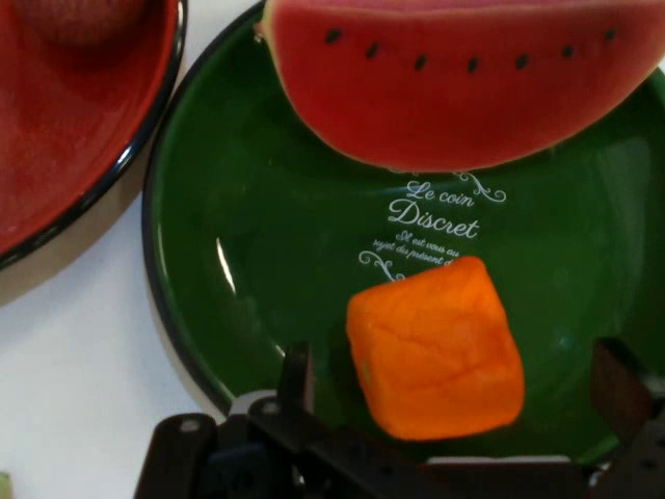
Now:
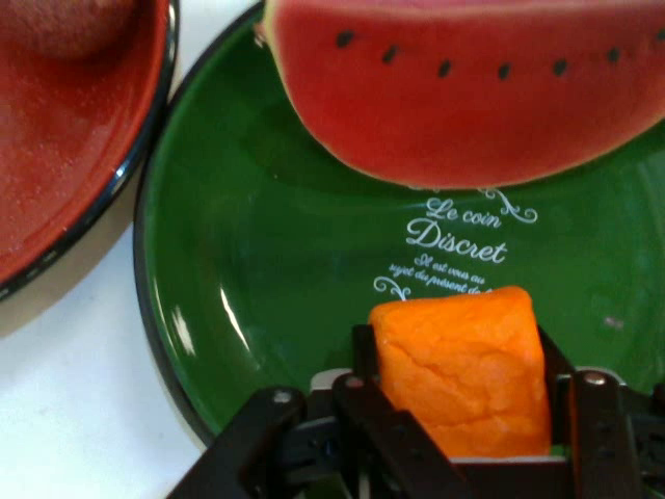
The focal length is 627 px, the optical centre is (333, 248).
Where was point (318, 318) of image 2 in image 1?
[306, 288]
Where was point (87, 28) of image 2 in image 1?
[105, 20]
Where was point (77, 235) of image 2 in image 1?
[93, 204]
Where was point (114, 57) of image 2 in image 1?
[127, 48]
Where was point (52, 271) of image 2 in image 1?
[65, 240]
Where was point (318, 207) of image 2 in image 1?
[309, 189]
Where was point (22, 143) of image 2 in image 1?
[39, 123]
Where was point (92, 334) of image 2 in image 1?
[101, 297]
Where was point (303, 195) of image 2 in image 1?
[296, 179]
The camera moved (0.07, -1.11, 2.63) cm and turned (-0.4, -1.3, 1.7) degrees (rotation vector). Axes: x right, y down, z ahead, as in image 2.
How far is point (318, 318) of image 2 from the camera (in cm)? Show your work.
Match in image 1: (306, 288)
Lens distortion: small
Without the rotation = (306, 288) rotated by (0.4, 1.3, -1.7) degrees = (321, 284)
Disparity in y = 284 - 318 = -34 px
Pixels from centre = 284 - 248 = 36 px
Depth = (focal length × move down - pixels from centre × move ahead) / disparity = (627 × (-1.11) - 36 × 2.63) / (-34) = (-695.97 - 94.68) / (-34) = -790.65 / (-34) = 23.3 cm
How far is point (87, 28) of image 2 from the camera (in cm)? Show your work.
Match in image 1: (105, 20)
Lens distortion: small
Without the rotation = (105, 20) rotated by (0.4, 1.3, -1.7) degrees = (114, 24)
Disparity in x = 114 - 87 = 27 px
Pixels from centre = 114 - 333 = -219 px
Depth = (focal length × move right - pixels from centre × move ahead) / disparity = (627 × 0.07 - (-219) × 2.63) / 27 = (43.89 - (-575.97)) / 27 = 619.86 / 27 = 23.0 cm
